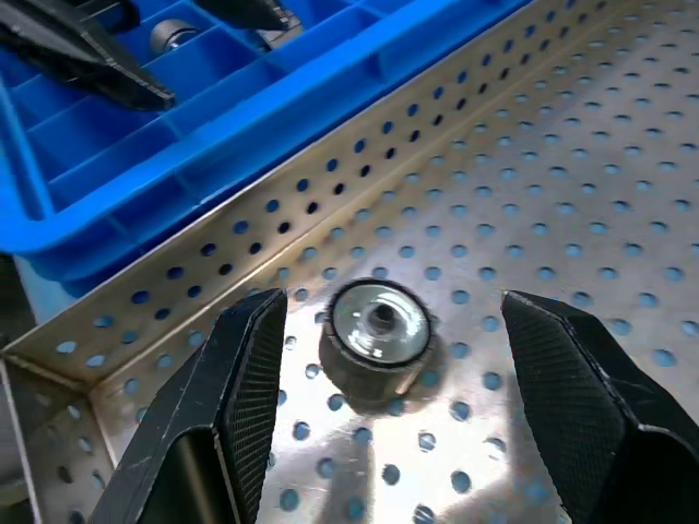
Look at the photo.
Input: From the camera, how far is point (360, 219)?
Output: 18.9cm
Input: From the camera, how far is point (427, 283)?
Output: 16.6cm
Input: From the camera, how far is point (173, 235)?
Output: 15.2cm
